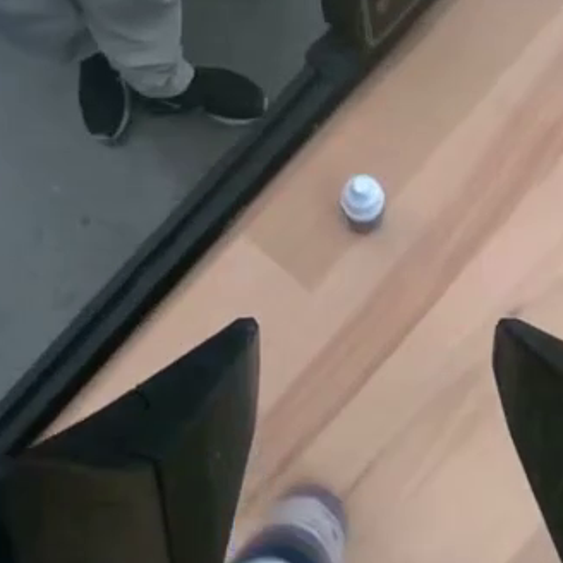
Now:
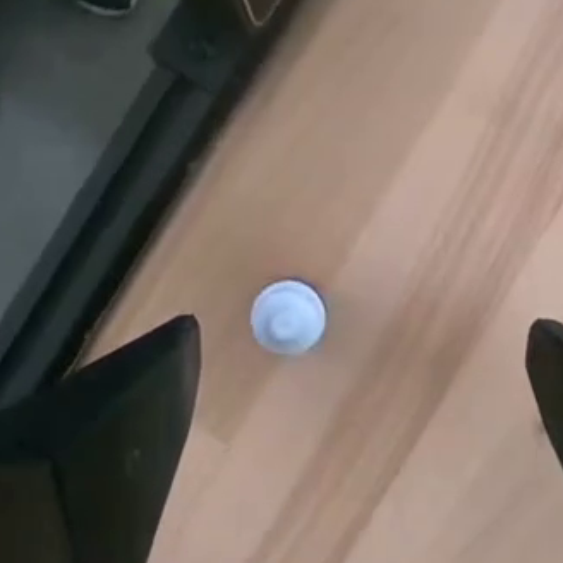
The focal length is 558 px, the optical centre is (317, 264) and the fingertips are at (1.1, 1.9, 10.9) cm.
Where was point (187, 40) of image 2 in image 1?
[326, 50]
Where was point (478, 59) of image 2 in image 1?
[504, 82]
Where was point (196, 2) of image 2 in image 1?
[339, 28]
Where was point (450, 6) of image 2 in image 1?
[490, 51]
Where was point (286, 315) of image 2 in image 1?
[363, 192]
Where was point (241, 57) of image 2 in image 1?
[357, 65]
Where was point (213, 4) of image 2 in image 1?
[347, 31]
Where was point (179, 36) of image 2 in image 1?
[322, 47]
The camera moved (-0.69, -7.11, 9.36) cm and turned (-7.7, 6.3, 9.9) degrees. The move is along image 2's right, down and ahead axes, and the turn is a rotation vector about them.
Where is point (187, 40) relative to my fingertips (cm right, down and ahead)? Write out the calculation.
In image 1: (326, 50)
Lens distortion: small
Corrected for the turn = (326, 50) rotated by (7.7, -6.3, -9.9) degrees = (217, -36)
Disparity in y = -36 - 40 = -76 px
Pixels from centre = -36 - 264 = -300 px
Depth = (focal length · move down - pixels from centre · move ahead) / disparity = (558 · (-7.11) - (-300) · 9.36) / (-76) = (-3967.38 - (-2808)) / (-76) = -1159.38 / (-76) = 15.3 cm
Right of the camera = (x - centre x) · depth / focal length = (187 - 317) · 15.3 / 558 = -3.6 cm
Down from the camera = (y - centre y) · depth / focal length = (40 - 264) · 15.3 / 558 = -6.1 cm
From the fingertips = (right, down, depth) - fingertips = (-3.6, -6.1, 15.3) - (1.1, 1.9, 10.9) = (-4.7, -8.0, 4.4) cm
Would closing now pinch that exact spot? no
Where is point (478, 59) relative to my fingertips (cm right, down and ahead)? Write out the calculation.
In image 1: (504, 82)
Lens distortion: small
Corrected for the turn = (504, 82) rotated by (7.7, -6.3, -9.9) degrees = (406, -24)
Disparity in y = -24 - 59 = -83 px
Pixels from centre = -24 - 264 = -288 px
Depth = (focal length · move down - pixels from centre · move ahead) / disparity = (558 · (-7.11) - (-288) · 9.36) / (-83) = (-3967.38 - (-2695.68)) / (-83) = -1271.7 / (-83) = 15.3 cm
Right of the camera = (x - centre x) · depth / focal length = (478 - 317) · 15.3 / 558 = 4.4 cm
Down from the camera = (y - centre y) · depth / focal length = (59 - 264) · 15.3 / 558 = -5.6 cm
From the fingertips = (right, down, depth) - fingertips = (4.4, -5.6, 15.3) - (1.1, 1.9, 10.9) = (3.3, -7.5, 4.4) cm
Would closing now pinch that exact spot? no
